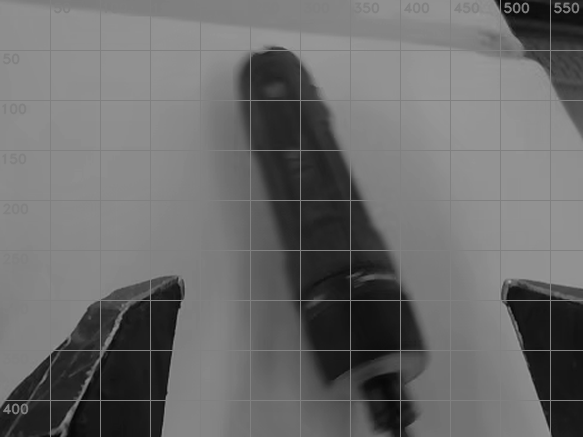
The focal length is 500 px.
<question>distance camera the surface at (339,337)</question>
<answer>Around 14.4 cm</answer>
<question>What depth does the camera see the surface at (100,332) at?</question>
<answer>Around 7.1 cm</answer>
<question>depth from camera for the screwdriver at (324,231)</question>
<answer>Around 16.6 cm</answer>
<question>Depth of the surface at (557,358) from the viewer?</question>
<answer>Around 8.2 cm</answer>
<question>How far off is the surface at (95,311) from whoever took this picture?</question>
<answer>Around 7.6 cm</answer>
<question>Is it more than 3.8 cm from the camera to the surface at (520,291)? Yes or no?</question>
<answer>Yes</answer>
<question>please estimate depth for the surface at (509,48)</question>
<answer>Around 31.8 cm</answer>
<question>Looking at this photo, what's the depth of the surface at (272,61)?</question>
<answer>Around 22.2 cm</answer>
